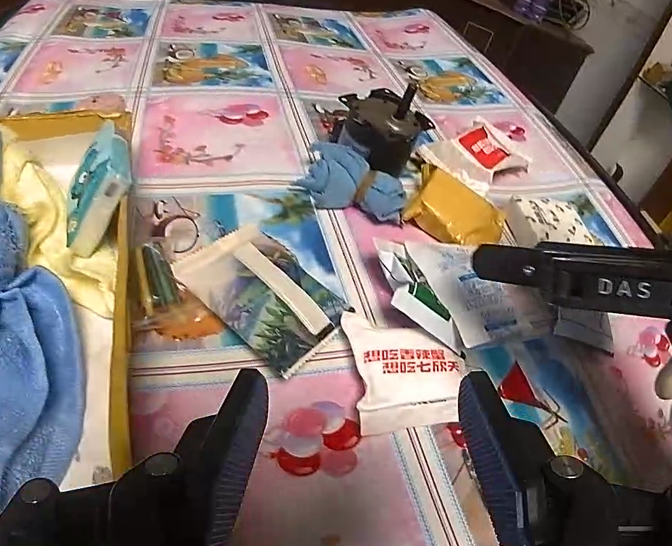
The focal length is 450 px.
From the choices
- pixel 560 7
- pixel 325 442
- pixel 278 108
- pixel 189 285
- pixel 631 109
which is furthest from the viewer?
pixel 560 7

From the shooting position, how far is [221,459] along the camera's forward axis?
0.082 metres

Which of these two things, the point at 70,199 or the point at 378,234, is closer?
the point at 70,199

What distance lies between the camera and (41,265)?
0.691ft

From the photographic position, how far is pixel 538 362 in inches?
10.69

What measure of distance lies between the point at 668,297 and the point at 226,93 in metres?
0.396

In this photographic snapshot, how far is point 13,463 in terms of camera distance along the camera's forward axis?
0.135 meters

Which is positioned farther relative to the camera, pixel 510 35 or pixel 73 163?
pixel 510 35

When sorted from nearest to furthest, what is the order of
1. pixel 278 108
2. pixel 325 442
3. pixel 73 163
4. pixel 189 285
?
pixel 325 442
pixel 189 285
pixel 73 163
pixel 278 108

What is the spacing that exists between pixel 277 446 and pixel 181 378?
0.059m

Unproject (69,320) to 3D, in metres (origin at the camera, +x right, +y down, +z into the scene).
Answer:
(-0.129, 0.023, 0.187)

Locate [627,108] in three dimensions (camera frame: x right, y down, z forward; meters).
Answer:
(0.944, -0.543, 1.162)

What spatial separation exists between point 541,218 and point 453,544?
0.877ft

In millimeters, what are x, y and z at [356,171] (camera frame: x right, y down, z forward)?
(14, -72, 311)

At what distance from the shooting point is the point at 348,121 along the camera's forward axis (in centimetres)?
32.4

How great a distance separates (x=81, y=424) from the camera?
0.172 m

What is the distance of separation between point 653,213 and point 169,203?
1.508 m

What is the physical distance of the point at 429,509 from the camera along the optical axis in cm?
19.4

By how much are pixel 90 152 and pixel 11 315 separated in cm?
11.2

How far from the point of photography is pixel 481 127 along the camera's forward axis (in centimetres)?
39.9

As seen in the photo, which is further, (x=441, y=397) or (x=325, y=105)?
(x=325, y=105)

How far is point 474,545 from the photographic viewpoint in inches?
7.23

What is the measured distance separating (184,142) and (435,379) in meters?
0.261
